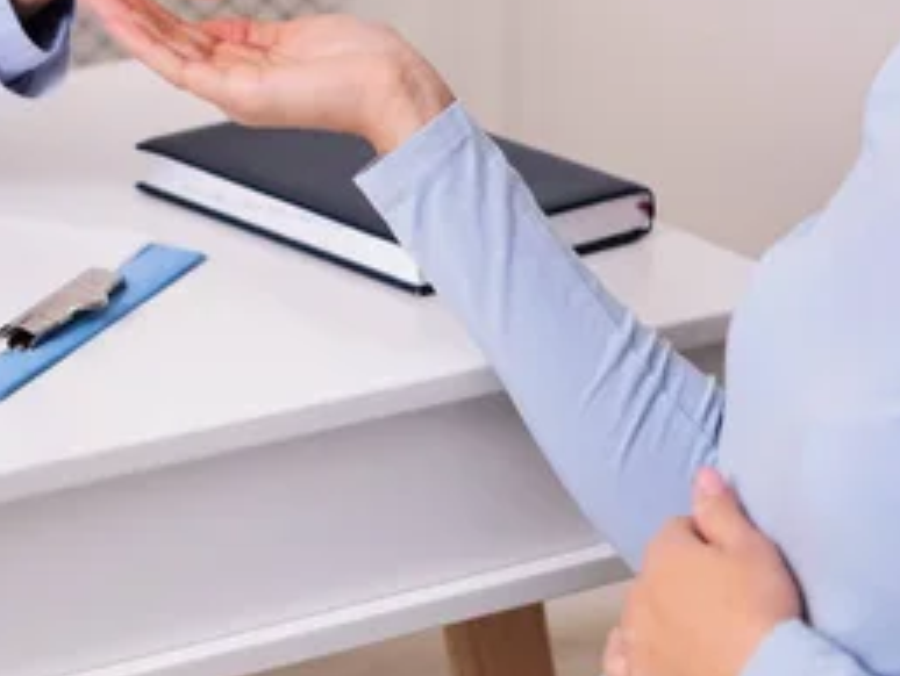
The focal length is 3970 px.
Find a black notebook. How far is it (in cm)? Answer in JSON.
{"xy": [343, 214], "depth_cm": 166.2}
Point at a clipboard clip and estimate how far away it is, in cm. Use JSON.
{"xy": [61, 308], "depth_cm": 157.8}
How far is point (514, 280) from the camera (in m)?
1.519
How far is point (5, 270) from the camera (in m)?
1.654
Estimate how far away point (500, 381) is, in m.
1.542
